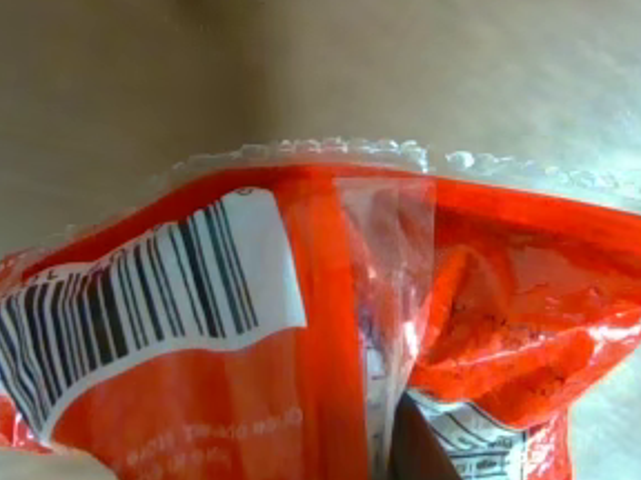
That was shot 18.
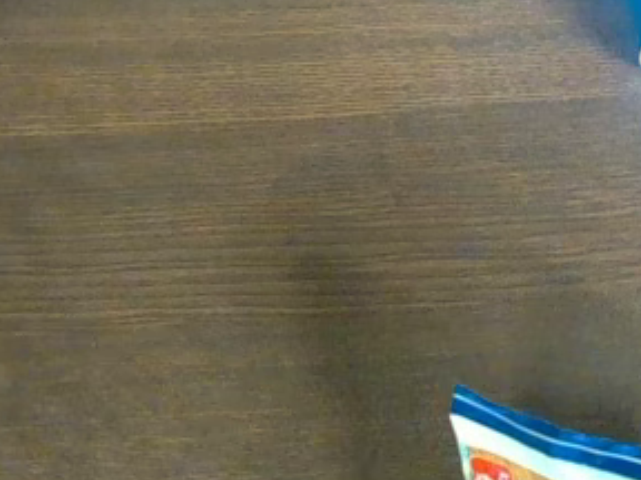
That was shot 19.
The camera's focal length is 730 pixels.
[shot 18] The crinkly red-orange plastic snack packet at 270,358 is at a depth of 76 mm.
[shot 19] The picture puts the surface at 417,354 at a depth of 362 mm.
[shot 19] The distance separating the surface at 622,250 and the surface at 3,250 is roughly 319 mm.
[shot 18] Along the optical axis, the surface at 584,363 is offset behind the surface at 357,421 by 25 mm.
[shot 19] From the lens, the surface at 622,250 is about 371 mm away.
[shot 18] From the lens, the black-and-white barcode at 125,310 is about 79 mm away.
